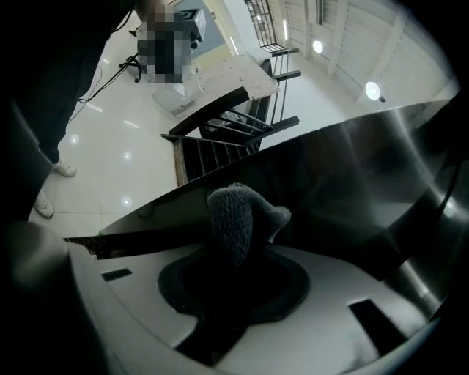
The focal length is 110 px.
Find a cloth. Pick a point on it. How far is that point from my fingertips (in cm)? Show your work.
Where the fingertips would meet: at (228, 236), depth ≈ 10.7 cm
Cloth: at (235, 216), depth ≈ 8.1 cm
Forward = object depth − fingertip depth = 8.1 − 10.7 = -2.6 cm
Right of the fingertips ≈ 0.7 cm
Down from the fingertips ≈ -2.9 cm
Distance = √(forward² + right² + down²) = √((-2.6)² + 0.7² + (-2.9)²) = 4.0 cm
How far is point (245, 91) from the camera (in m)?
1.091
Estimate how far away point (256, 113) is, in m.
2.298
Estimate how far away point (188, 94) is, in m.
1.431
